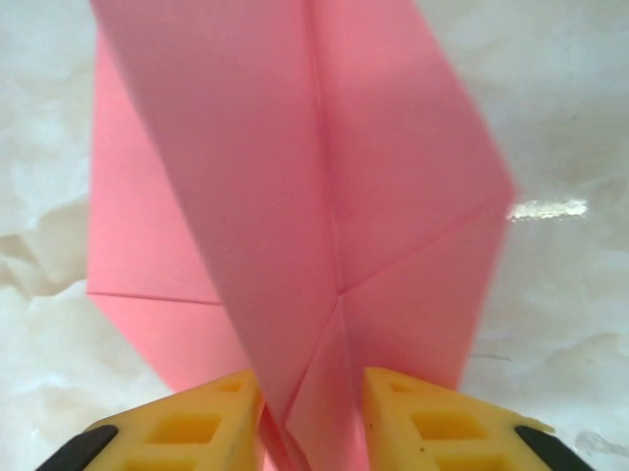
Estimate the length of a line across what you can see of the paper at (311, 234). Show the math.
Physical size ≈ 11.5 cm
Edges: (91, 232), (501, 236)
Size in the image = √((501 − 91)² + (236 − 232)²) = 410 px
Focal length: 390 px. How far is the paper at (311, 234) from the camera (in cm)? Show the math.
Distance = focal length × physical size ÷ size in the image = 390 × 11.5 ÷ 410 = 10.9 cm
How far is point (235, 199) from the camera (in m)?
0.09
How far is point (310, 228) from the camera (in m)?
0.10
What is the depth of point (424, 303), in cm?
9.8
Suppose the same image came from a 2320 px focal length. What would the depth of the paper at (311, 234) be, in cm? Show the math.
Distance = focal length × physical size ÷ size in the image = 2320 × 11.5 ÷ 410 = 65.1 cm
